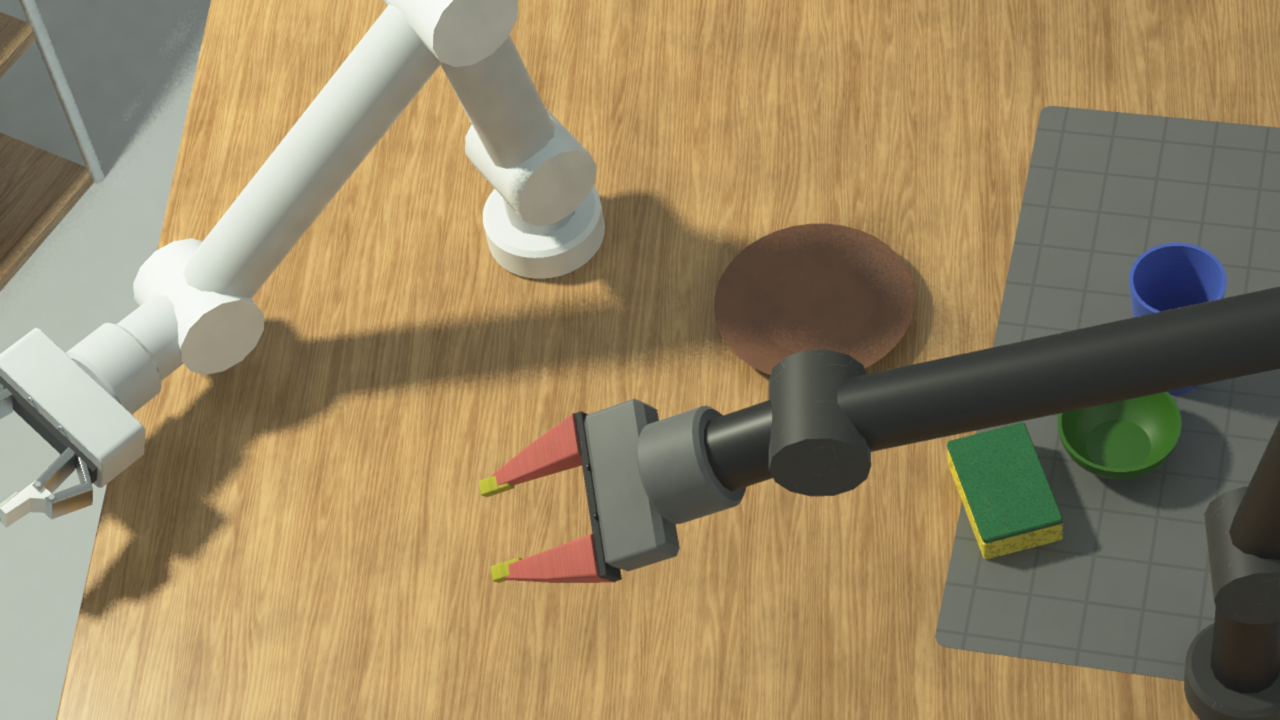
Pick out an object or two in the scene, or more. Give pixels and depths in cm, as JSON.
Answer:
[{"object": "bowl", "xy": [1122, 436], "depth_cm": 216.9}]

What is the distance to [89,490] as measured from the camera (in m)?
2.149

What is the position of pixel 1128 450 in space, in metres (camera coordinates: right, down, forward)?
(0.372, 0.069, 2.161)

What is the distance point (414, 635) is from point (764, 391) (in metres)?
0.340

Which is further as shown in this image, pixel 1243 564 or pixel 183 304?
pixel 183 304

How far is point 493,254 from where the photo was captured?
7.692 ft

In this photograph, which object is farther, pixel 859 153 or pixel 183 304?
pixel 859 153

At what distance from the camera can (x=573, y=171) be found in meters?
2.261

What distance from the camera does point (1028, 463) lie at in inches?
84.03

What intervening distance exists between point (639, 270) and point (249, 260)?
0.327 meters

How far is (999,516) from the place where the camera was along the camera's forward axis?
210.9 centimetres

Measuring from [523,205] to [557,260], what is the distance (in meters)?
0.078

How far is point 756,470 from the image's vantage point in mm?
1788

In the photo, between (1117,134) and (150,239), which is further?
(150,239)

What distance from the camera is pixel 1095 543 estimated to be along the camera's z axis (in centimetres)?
211.8

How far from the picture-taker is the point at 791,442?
1747 millimetres

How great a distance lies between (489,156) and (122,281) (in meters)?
1.489

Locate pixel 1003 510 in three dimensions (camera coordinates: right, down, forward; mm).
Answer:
(270, 112, 2111)
